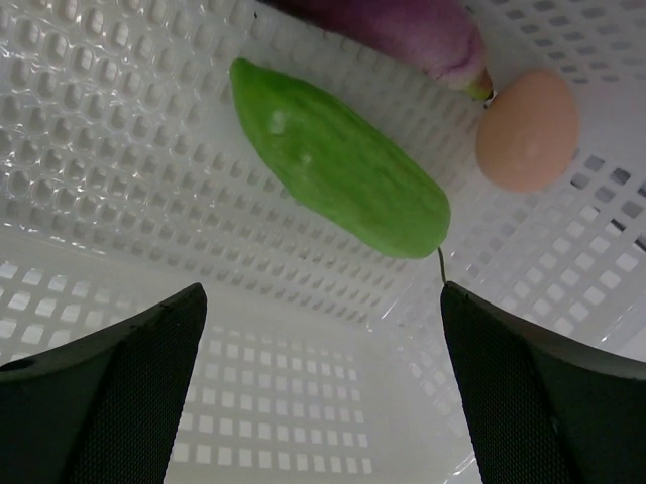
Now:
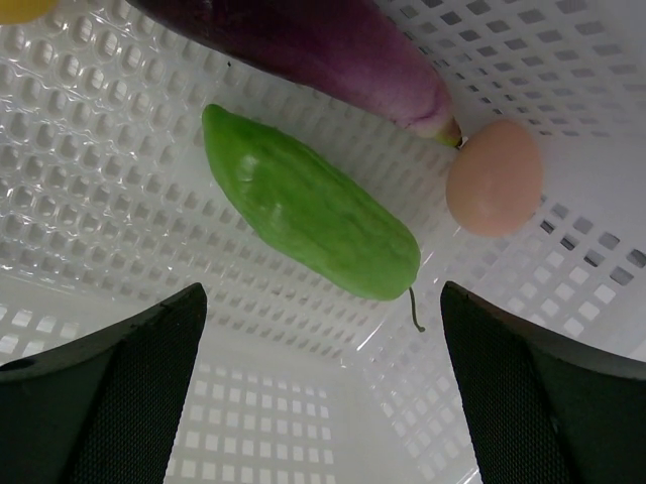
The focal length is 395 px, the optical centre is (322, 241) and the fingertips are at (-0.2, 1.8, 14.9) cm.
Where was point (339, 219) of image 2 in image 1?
[373, 173]
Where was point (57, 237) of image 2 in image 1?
[86, 202]
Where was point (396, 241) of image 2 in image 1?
[428, 196]
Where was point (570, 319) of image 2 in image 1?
[606, 271]
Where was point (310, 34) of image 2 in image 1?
out of view
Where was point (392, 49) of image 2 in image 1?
out of view
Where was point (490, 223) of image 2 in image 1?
[521, 178]
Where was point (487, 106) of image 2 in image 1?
[521, 53]
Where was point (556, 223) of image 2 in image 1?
[590, 176]
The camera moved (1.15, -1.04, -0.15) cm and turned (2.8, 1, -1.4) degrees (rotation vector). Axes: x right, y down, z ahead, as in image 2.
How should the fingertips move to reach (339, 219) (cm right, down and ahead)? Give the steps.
Same point in image 1: (373, 173)
Lens distortion: small
With the camera's turn undone = (373, 173) rotated by (-2.8, -1, 1.4) degrees = (367, 194)
Shift in x = 367 - 339 = 28 px
Pixels from centre = 367 - 322 = 45 px
Depth = (focal length * move right - pixels from centre * move ahead) / shift = (395 * 1.15 - 45 * (-0.15)) / 28 = (454.25 - (-6.75)) / 28 = 461 / 28 = 16.5 cm
Right of the camera = (x - centre x) * depth / focal length = (339 - 322) * 16.5 / 395 = 0.7 cm
Down from the camera = (y - centre y) * depth / focal length = (219 - 241) * 16.5 / 395 = -0.9 cm
From the fingertips = (right, down, depth) - fingertips = (0.7, -0.9, 16.5) - (-0.2, 1.8, 14.9) = (0.9, -2.7, 1.6) cm
Would the fingertips close on that exact spot? no
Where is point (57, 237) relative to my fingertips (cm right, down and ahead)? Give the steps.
Same point in image 1: (86, 202)
Lens distortion: small
With the camera's turn undone = (86, 202) rotated by (-2.8, -1, 1.4) degrees = (78, 215)
Shift in y = 215 - 237 = -22 px
Pixels from centre = 215 - 241 = -26 px
Depth = (focal length * move down - pixels from centre * move ahead) / shift = (395 * (-1.04) - (-26) * (-0.15)) / (-22) = (-410.8 - 3.9) / (-22) = -414.7 / (-22) = 18.8 cm
Right of the camera = (x - centre x) * depth / focal length = (57 - 322) * 18.8 / 395 = -12.6 cm
Down from the camera = (y - centre y) * depth / focal length = (237 - 241) * 18.8 / 395 = -0.2 cm
From the fingertips = (right, down, depth) - fingertips = (-12.6, -0.2, 18.8) - (-0.2, 1.8, 14.9) = (-12.4, -2.0, 3.9) cm
Would the fingertips close on that exact spot? no
